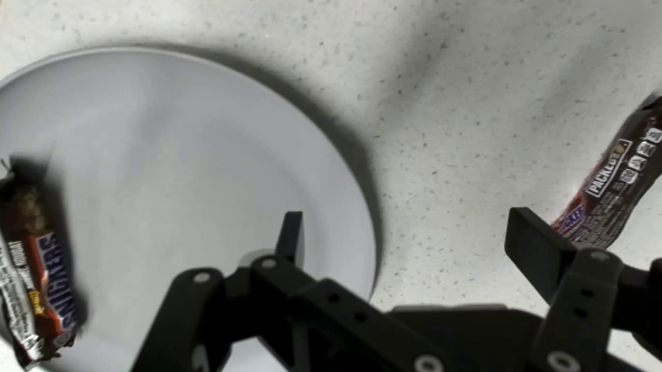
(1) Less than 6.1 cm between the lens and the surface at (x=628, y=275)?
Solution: no
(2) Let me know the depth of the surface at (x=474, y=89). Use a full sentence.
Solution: The image puts the surface at (x=474, y=89) at a depth of 22.0 cm.
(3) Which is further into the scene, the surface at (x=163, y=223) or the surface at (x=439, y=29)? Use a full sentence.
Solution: Of the surface at (x=163, y=223) and the surface at (x=439, y=29), the one sitting further away is the surface at (x=163, y=223).
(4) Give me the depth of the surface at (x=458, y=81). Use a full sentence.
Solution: The surface at (x=458, y=81) sits 21.8 cm from the camera.
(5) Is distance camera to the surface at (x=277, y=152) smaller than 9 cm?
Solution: no
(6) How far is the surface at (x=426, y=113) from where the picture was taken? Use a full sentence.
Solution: From the lens, the surface at (x=426, y=113) is about 22.5 cm away.
